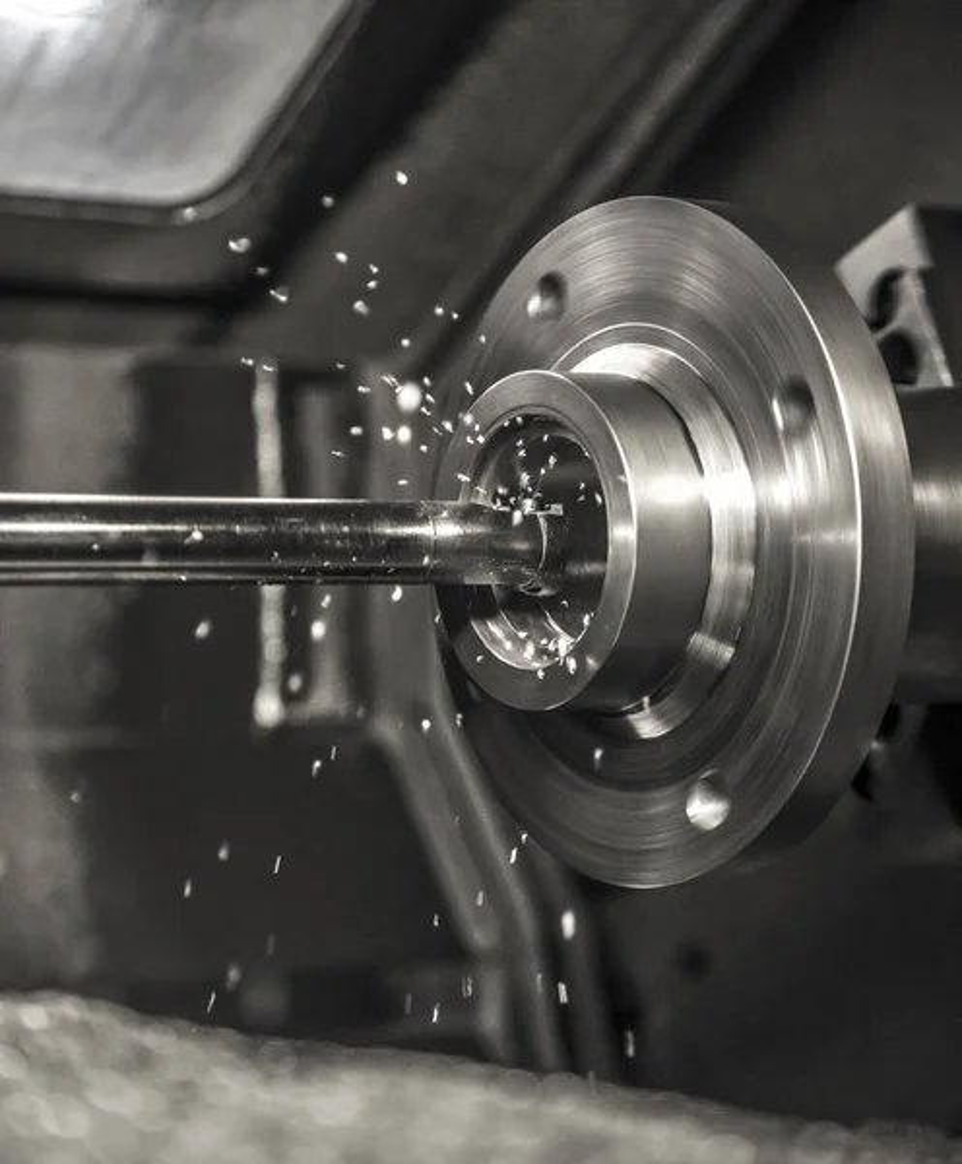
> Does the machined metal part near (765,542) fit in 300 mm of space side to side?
Yes
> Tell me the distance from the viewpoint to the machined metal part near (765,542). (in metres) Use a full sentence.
Looking through the camera, the machined metal part near (765,542) is about 0.525 m away.
